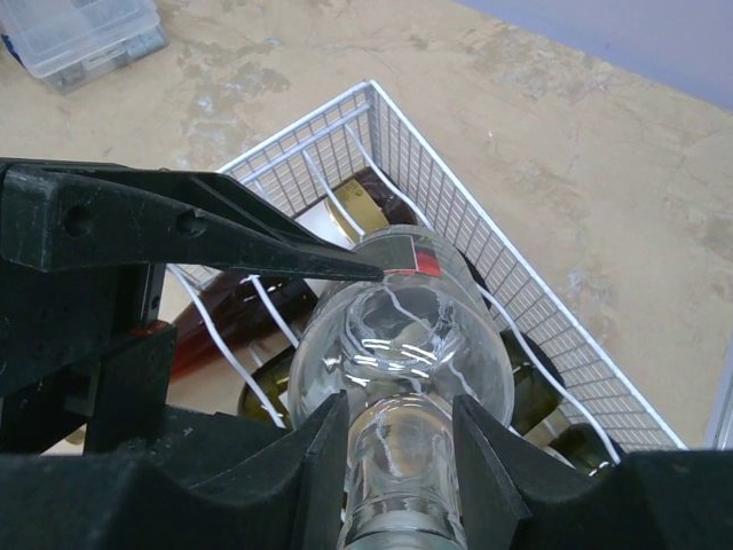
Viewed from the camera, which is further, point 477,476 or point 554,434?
point 554,434

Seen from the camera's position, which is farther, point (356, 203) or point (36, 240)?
point (356, 203)

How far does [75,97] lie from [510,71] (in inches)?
18.22

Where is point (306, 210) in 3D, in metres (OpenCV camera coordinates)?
(-0.049, -0.054, 0.426)

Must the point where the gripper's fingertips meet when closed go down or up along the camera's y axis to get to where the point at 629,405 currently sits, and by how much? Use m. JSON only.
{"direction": "down", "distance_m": 0.044}

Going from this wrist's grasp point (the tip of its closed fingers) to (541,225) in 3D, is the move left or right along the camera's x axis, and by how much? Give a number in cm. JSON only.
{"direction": "right", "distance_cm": 16.2}

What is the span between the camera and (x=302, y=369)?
0.178 meters

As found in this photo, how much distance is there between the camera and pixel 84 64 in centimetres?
52.3

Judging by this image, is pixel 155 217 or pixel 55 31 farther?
pixel 55 31

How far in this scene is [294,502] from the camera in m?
0.071

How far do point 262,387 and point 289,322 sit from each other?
59 millimetres

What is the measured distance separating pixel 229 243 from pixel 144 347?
69 millimetres

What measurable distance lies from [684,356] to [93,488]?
19.98 inches

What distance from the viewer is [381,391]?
16.3 centimetres

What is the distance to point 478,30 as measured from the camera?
0.550 m

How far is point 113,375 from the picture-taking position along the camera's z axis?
0.184 m

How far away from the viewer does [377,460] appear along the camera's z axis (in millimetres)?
128

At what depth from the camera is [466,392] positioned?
166mm

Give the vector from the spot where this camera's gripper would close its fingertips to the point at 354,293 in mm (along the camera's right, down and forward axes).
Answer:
(-15, -31, 40)

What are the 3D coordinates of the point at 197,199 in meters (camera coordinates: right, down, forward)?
(-0.061, -0.027, 0.188)

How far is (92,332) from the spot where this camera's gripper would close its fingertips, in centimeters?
10.2

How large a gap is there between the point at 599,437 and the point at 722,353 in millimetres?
183

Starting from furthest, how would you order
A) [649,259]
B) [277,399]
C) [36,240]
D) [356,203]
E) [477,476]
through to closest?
[649,259] → [356,203] → [277,399] → [36,240] → [477,476]

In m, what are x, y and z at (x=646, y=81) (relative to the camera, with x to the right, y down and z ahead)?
(0.308, -0.213, 0.520)

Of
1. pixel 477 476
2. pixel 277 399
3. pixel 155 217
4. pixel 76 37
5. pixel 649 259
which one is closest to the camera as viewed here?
pixel 477 476

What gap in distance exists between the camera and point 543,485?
69 millimetres

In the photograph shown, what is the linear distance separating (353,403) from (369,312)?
3.3 cm
